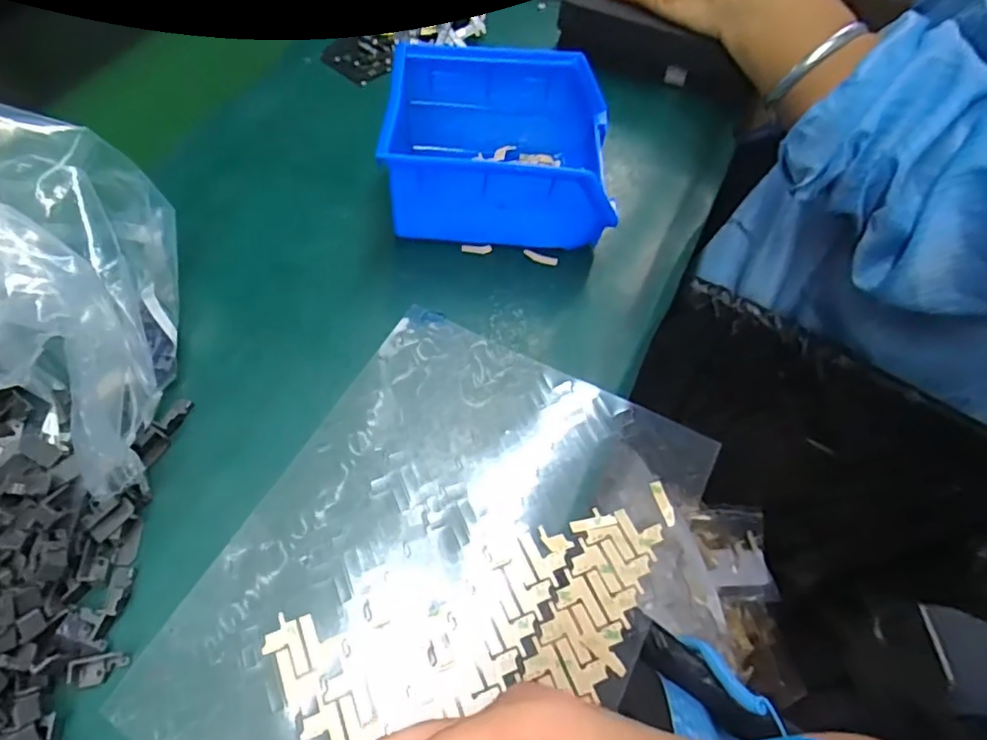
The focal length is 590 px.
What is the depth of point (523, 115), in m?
0.33
